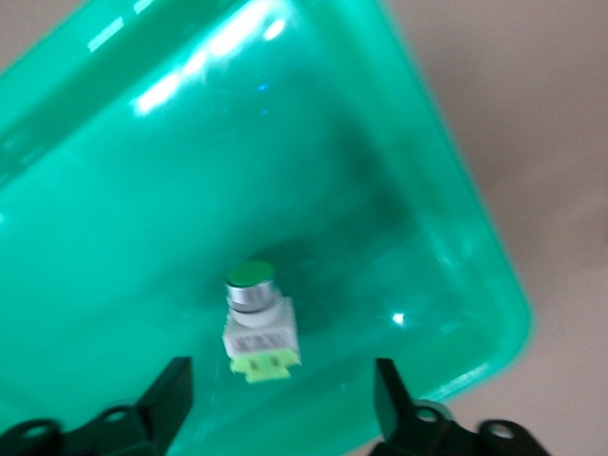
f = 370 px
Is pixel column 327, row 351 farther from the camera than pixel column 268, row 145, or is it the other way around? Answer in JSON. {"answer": "pixel column 327, row 351"}
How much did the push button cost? I can't tell the price of the push button from the photo.
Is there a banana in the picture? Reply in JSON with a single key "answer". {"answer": "no"}
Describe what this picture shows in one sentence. A small push-button component with a green top, a silver ring and a white body lies in a shiny green tray, with two black gripper fingers at the bottom edge.
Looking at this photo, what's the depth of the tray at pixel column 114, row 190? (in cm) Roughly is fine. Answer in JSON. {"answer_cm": 18}
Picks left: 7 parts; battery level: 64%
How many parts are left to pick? There are 7 parts left to pick.
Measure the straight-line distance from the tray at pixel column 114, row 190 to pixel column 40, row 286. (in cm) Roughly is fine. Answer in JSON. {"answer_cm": 7}
